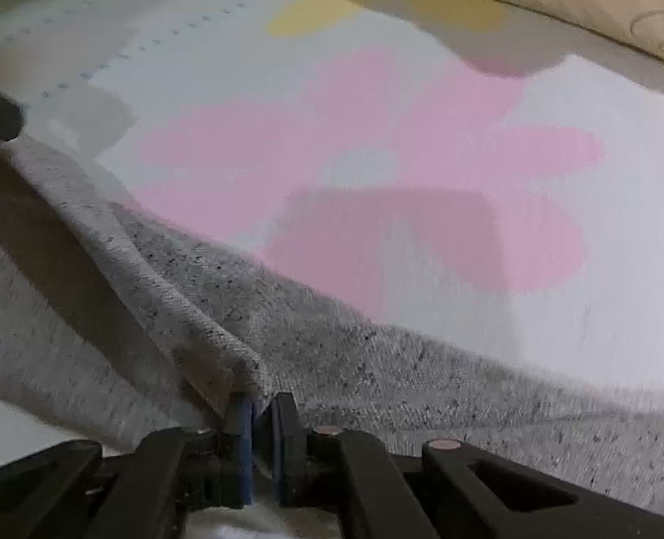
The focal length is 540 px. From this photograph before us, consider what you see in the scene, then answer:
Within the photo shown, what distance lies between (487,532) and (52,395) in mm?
137

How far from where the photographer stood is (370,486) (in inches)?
3.02

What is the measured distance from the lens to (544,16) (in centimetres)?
37.7

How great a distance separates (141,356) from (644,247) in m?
0.216

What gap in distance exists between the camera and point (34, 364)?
15.4 cm

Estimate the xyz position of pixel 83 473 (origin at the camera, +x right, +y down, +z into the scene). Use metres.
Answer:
(-0.038, 0.032, 0.073)

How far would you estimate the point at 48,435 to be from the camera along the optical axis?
141 mm

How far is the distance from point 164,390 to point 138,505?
3.38 inches

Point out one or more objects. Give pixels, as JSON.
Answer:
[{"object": "grey speckled pants", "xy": [75, 308]}, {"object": "flower-print bed", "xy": [644, 250]}]

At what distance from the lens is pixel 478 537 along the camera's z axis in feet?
0.218

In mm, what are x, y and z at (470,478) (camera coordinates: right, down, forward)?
(23, 33, 79)

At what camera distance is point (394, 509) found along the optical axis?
2.75 inches

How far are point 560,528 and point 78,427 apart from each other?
0.444 feet

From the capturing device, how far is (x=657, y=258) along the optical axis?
21.4 cm

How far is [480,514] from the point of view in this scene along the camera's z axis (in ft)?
0.221
